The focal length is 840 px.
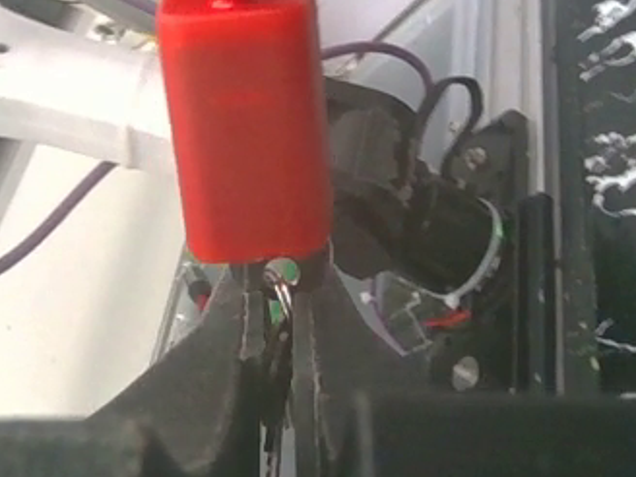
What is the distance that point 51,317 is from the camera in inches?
88.60

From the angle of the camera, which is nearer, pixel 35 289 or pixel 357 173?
pixel 357 173

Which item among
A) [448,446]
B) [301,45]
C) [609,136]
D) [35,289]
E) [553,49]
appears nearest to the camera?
[448,446]

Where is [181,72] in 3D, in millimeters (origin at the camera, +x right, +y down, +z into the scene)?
(-15, -18, 92)

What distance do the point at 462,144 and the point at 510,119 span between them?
3.7cm

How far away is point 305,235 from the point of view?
0.10 metres

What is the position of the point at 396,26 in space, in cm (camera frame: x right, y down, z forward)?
(7.3, -19.8, 77.3)

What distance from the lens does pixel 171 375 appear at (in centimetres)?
9.0

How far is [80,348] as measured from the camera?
2.26 metres

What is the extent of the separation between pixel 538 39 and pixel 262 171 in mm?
502

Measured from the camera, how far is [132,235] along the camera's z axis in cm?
242.9

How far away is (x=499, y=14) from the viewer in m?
0.62

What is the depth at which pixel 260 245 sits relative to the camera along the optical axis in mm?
100

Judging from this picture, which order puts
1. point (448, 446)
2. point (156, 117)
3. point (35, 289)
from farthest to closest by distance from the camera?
point (35, 289)
point (156, 117)
point (448, 446)

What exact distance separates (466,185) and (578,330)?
0.487 feet

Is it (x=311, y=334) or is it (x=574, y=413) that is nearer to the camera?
(x=574, y=413)

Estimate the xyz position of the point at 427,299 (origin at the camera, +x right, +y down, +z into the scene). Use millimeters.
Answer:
(68, 37, 534)

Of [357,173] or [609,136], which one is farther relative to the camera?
[609,136]

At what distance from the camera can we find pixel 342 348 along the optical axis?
100 millimetres

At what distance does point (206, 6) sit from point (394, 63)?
2.192 ft

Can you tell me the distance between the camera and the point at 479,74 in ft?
1.99

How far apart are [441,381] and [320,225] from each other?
1.328 feet

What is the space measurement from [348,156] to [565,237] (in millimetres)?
128
